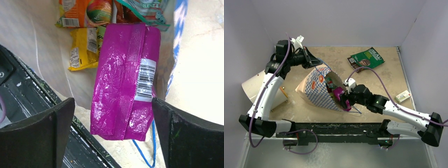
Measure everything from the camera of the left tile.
[INFO] estimated width of the purple snack packet seen at (122, 87): 6.5cm
[INFO] length (the purple snack packet seen at (122, 87)): 13.5cm
